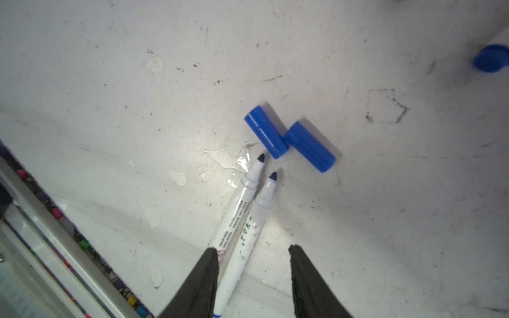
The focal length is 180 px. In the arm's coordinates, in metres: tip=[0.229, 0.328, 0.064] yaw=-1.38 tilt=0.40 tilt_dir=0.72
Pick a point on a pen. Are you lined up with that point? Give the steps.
Pen: pixel (260, 208)
Going straight down, the gripper lands at: (259, 223)
Gap right in the picture ≈ 0.001 m
Gap up in the picture ≈ 0.011 m
Picture right, in the arm's axes = (cos(yaw), sin(yaw)) = (cos(-1.38), sin(-1.38)) = (0.190, -0.982)
Picture up, in the arm's axes = (-sin(yaw), cos(yaw)) = (0.982, 0.190)
Move = gap right × picture right + gap up × picture up = 0.001 × (0.190, -0.982) + 0.011 × (0.982, 0.190) = (0.011, 0.001) m
New position = tip + move = (0.229, 0.328) + (0.011, 0.001) = (0.240, 0.329) m
Distance to move = √(0.011² + 0.001²) = 0.011 m
Lined up (within 0.02 m)? 0.011 < 0.02, so yes
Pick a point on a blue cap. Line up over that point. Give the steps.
Blue cap: pixel (257, 119)
Going straight down, the gripper lands at: (259, 223)
Gap right in the picture ≈ -0.001 m
Gap up in the picture ≈ 0.068 m
Picture right, in the arm's axes = (cos(yaw), sin(yaw)) = (cos(-1.38), sin(-1.38)) = (0.190, -0.982)
Picture up, in the arm's axes = (-sin(yaw), cos(yaw)) = (0.982, 0.190)
Move = gap right × picture right + gap up × picture up = -0.001 × (0.190, -0.982) + 0.068 × (0.982, 0.190) = (0.067, 0.014) m
New position = tip + move = (0.229, 0.328) + (0.067, 0.014) = (0.296, 0.342) m
Distance to move = √(0.067² + 0.014²) = 0.068 m
Already lined up (within 0.02 m)? 0.068 ≥ 0.02, so no
